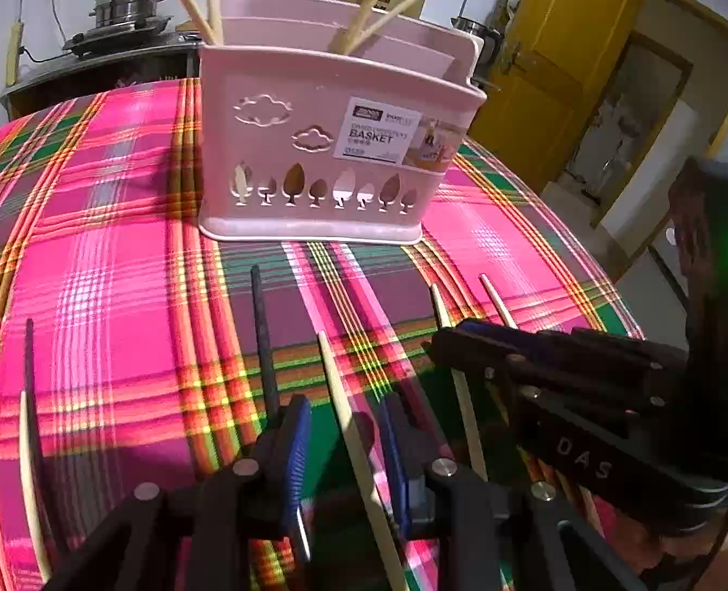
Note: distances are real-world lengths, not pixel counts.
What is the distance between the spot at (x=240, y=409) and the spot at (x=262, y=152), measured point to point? 12.0 centimeters
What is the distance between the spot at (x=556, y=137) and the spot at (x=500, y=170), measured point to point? 167.6 centimeters
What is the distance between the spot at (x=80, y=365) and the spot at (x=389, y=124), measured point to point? 18.7 centimeters
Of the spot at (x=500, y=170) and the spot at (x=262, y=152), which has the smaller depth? The spot at (x=262, y=152)
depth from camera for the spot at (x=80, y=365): 10.6 centimeters
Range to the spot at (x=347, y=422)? 13.1 centimeters
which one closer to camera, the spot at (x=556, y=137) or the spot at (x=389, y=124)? The spot at (x=389, y=124)
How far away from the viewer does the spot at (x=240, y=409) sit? 12.2 centimeters
